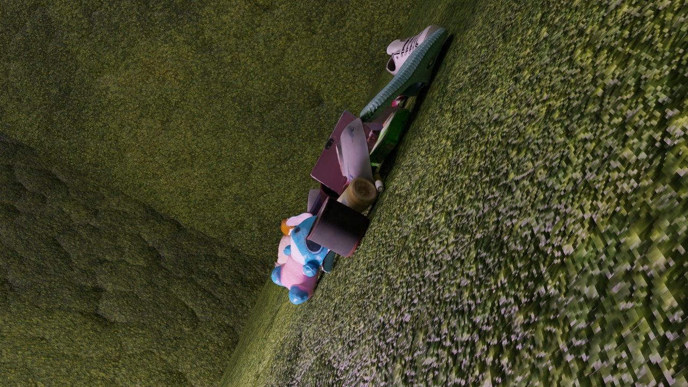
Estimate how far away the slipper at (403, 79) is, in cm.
99.4
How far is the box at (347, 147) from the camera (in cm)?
115.2
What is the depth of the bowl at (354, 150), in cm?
96.4
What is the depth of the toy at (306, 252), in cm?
106.7
